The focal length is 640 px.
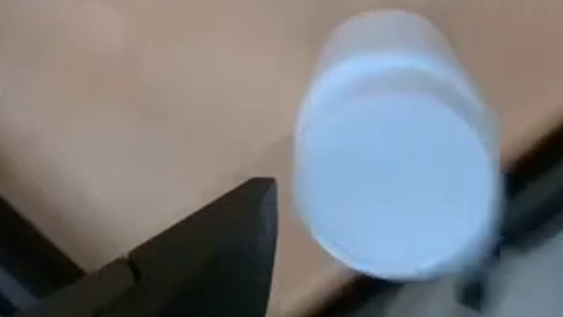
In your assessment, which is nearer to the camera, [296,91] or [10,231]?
[296,91]

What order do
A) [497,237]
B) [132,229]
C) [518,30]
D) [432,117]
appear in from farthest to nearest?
[132,229] > [497,237] > [518,30] > [432,117]

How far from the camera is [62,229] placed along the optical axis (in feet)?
0.691

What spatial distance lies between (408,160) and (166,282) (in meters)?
0.062

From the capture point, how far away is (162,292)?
0.224ft

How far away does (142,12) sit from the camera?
18.0cm

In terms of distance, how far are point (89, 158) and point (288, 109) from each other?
0.063 m

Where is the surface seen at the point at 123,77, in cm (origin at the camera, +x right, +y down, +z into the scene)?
(-4.5, -2.4, 18.8)

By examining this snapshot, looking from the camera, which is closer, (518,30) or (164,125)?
(518,30)

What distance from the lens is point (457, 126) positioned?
0.381 ft

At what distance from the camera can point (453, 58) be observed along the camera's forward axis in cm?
15.5

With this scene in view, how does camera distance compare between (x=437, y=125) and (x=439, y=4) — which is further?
(x=439, y=4)

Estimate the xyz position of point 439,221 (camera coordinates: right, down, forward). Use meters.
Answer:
(0.031, 0.012, 0.123)

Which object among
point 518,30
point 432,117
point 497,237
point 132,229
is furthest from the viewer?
point 132,229

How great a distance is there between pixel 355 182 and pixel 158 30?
8.7 cm

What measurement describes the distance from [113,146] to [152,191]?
1.8 cm

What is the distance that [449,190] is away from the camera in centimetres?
12.0

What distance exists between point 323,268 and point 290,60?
2.69 inches

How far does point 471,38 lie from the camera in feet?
0.557

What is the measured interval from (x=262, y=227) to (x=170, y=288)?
2.8 centimetres

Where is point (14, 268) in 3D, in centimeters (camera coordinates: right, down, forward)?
(-7.8, 3.2, 20.2)

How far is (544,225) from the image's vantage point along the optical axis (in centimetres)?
18.2

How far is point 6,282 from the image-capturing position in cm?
20.2
